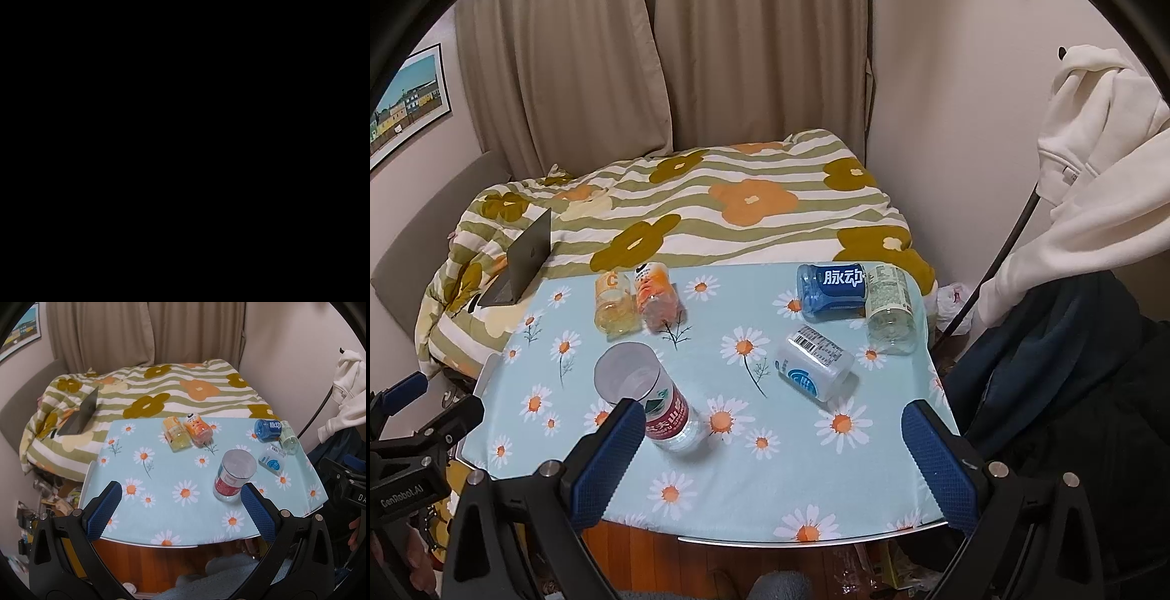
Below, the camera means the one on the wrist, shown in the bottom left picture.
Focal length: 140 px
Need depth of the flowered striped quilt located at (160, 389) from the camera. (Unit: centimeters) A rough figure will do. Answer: 92 centimeters.
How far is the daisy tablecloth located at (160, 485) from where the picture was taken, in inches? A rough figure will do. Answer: 13 inches.
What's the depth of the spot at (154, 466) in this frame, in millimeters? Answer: 363 millimeters.
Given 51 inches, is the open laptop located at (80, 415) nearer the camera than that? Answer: Yes.
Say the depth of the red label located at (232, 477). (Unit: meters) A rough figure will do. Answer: 0.22 meters.
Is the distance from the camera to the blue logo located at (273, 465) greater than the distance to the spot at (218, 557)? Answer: No.
